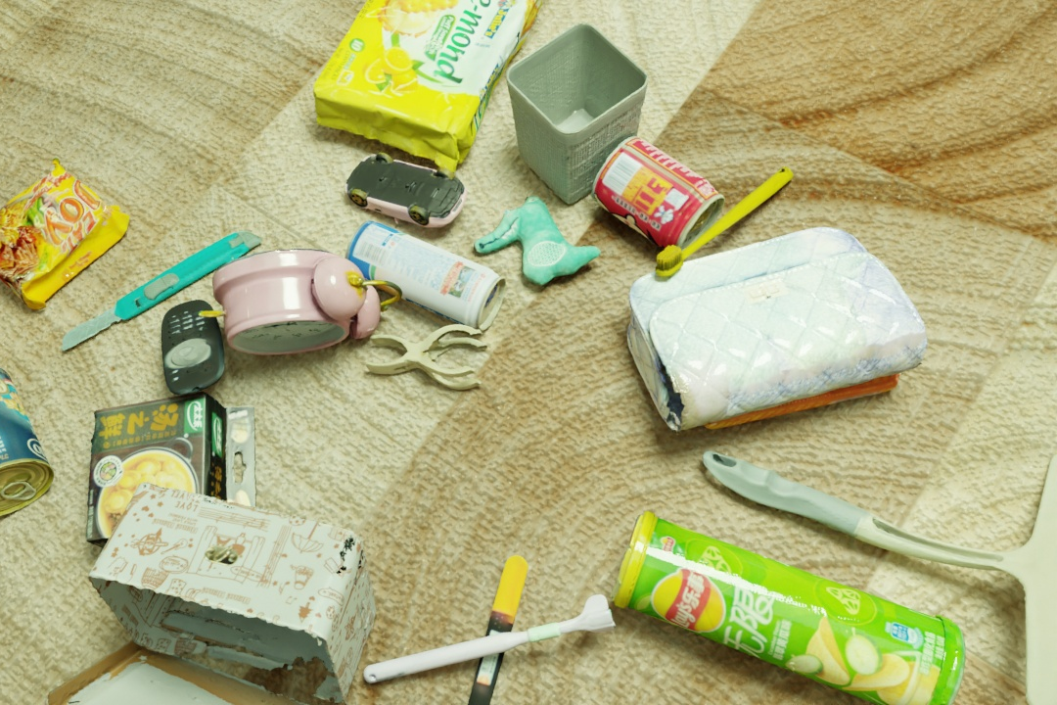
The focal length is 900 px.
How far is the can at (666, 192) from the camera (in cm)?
76.5
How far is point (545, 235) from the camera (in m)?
0.774
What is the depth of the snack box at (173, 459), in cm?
74.0
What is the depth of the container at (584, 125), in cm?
78.0
